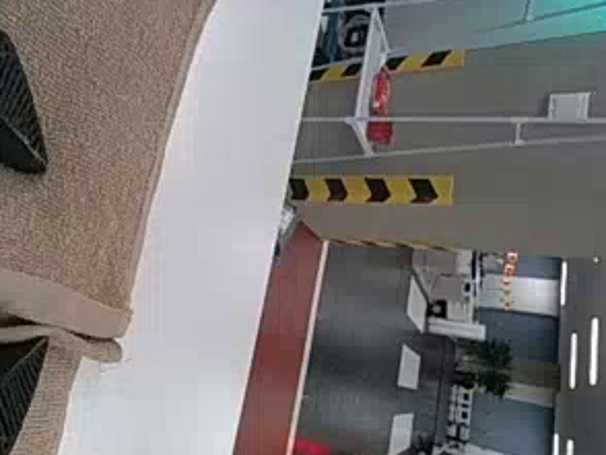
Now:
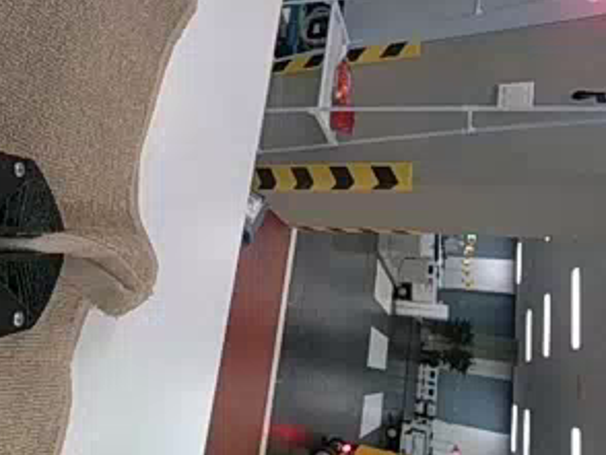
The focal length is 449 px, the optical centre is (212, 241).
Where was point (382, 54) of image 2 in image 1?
[423, 63]
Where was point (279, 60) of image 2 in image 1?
[316, 68]
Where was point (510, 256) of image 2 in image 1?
[554, 276]
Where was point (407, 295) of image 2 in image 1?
[441, 313]
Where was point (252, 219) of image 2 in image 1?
[283, 230]
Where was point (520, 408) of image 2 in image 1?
[562, 438]
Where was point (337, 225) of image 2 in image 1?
[371, 239]
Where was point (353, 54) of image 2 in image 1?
[393, 63]
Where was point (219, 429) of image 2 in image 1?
[242, 443]
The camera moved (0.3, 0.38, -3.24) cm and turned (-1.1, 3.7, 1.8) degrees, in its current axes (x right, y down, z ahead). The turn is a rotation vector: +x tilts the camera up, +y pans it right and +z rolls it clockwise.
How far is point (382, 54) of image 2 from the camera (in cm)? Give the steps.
Match in image 1: (423, 63)
Lens distortion: small
Without the rotation = (423, 63) rotated by (1.1, -3.7, -1.8) degrees = (384, 52)
Disparity in x = 384 - 382 = 2 px, too small to triangulate
Depth ≈ 212.5 cm
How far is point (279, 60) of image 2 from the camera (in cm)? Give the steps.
Match in image 1: (316, 68)
Lens distortion: small
Without the rotation = (316, 68) rotated by (1.1, -3.7, -1.8) degrees = (281, 58)
Disparity in x = 281 - 279 = 2 px, too small to triangulate
Depth ≈ 236.4 cm
